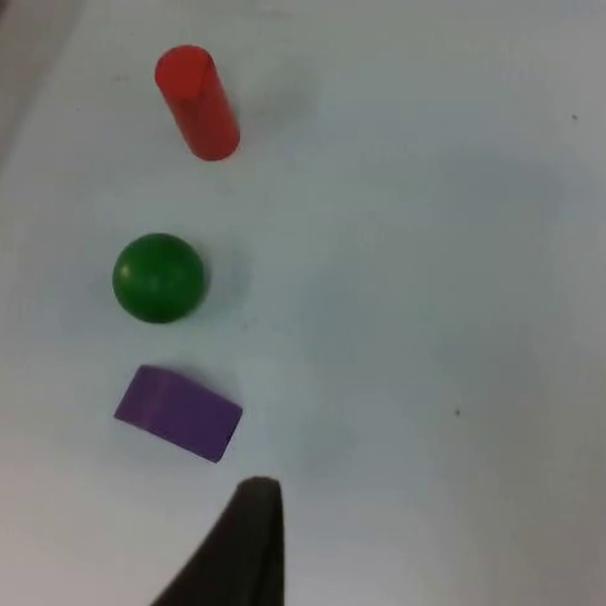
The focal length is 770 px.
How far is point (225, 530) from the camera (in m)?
0.10
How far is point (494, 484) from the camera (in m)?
0.35
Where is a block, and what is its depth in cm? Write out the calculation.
Pixel: (163, 403)
Opposite edges: (129, 387), (231, 434)
Size in the image = √((231 − 129)² + (434 − 387)²) = 112 px
Physical size ≈ 5.6 cm
Distance from the camera = focal length × physical size / size in the image = 770 × 5.6 / 112 = 38.5 cm
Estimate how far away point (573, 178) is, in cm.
39.7
